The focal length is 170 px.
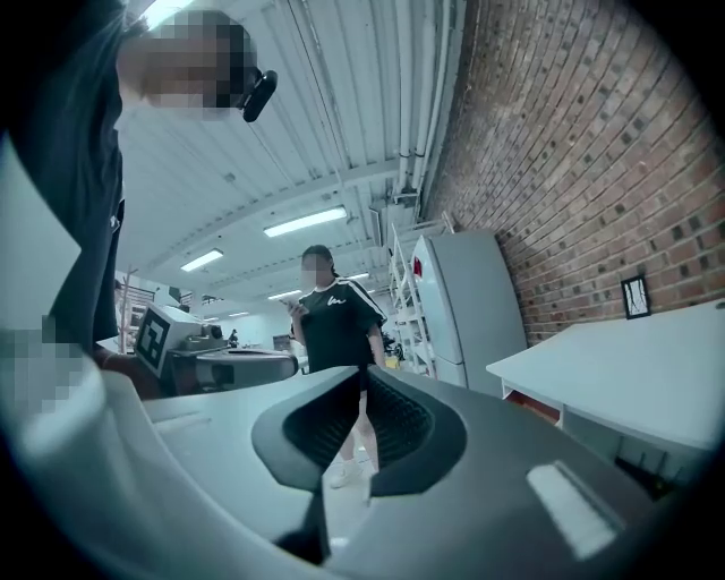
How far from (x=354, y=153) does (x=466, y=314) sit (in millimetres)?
2031

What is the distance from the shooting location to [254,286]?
414.5 cm

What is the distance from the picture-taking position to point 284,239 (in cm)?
304.1

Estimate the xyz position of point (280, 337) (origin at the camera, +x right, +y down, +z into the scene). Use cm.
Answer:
(-208.6, 130.3, 394.8)

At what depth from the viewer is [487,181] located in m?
0.976

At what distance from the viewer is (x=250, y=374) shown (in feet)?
0.435

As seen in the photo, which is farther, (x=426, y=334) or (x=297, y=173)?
(x=297, y=173)

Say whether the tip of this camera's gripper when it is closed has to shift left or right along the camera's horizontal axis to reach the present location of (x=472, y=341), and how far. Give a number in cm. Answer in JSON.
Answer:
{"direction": "right", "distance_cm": 67.1}

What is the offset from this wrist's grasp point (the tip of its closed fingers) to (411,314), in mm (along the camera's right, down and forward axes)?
(679, 353, 2203)

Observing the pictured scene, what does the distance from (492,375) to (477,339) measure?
0.862 ft

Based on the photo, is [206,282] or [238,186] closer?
[238,186]

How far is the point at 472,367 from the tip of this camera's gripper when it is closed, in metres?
1.111

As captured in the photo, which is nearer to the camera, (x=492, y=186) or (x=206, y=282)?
(x=492, y=186)

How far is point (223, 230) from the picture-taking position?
2.142 meters

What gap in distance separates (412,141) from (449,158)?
40.1 centimetres

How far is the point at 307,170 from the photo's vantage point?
1.814 meters

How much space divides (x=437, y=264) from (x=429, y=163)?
1506 millimetres

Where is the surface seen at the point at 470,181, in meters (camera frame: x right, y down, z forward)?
(0.906, -0.875, 1.176)

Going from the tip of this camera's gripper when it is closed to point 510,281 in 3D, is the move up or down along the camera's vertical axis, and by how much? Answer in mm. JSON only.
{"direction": "up", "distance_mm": 78}

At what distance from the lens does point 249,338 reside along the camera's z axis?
404.2cm

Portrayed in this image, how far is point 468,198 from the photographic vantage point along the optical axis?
129.0cm

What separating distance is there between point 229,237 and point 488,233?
3618 mm

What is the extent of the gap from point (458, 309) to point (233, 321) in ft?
17.881

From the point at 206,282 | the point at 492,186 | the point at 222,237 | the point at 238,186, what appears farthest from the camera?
the point at 206,282

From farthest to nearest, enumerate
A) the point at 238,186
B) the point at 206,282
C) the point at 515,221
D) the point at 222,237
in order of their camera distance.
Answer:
the point at 206,282 → the point at 222,237 → the point at 238,186 → the point at 515,221

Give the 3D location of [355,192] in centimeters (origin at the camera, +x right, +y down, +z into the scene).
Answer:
(-12.1, -135.7, 230.5)

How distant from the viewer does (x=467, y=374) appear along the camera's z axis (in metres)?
0.868
